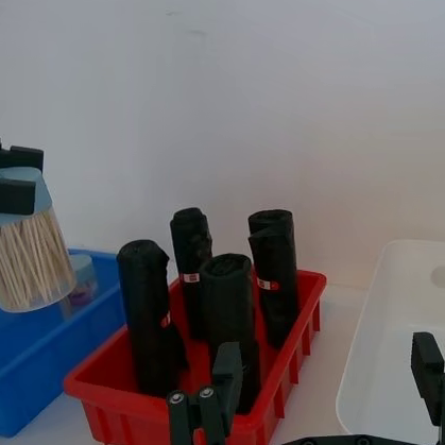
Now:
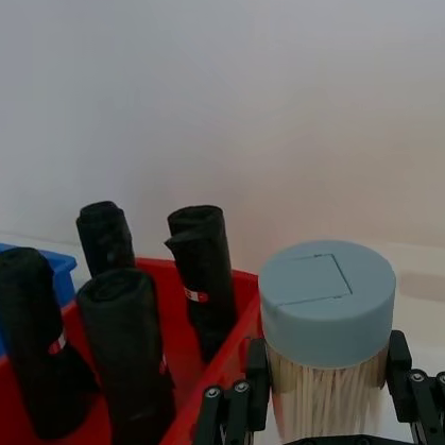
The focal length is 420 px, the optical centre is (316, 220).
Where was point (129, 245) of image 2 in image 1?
[210, 245]
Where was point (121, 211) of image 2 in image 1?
[204, 216]
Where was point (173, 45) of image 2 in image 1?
[239, 81]
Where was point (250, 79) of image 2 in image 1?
[304, 108]
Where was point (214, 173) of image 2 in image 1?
[268, 188]
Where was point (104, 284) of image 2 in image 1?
[218, 263]
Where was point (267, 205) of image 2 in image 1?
[314, 215]
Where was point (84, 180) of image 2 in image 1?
[151, 196]
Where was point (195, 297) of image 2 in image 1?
[268, 286]
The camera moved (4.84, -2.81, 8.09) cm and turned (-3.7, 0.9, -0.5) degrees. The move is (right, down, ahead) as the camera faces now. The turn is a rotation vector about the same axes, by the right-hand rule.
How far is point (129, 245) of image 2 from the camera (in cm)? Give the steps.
In image 1: (210, 245)
Lens distortion: small
With the camera's turn undone = (210, 245) rotated by (3.7, -0.9, 0.5) degrees = (203, 217)
Parallax in x = 203 - 129 = 74 px
Pixels from centre = 203 - 316 = -113 px
Depth = (focal length * move right - pixels from centre * move ahead) / parallax = (420 * 4.84 - (-113) * 8.09) / 74 = (2032.8 - (-914.17)) / 74 = 2946.97 / 74 = 39.8 cm
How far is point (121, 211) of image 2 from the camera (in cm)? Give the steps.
In image 1: (204, 216)
Lens distortion: small
With the camera's turn undone = (204, 216) rotated by (3.7, -0.9, 0.5) degrees = (197, 188)
Parallax in x = 197 - 121 = 76 px
Pixels from centre = 197 - 316 = -119 px
Depth = (focal length * move right - pixels from centre * move ahead) / parallax = (420 * 4.84 - (-119) * 8.09) / 76 = (2032.8 - (-962.71)) / 76 = 2995.51 / 76 = 39.4 cm
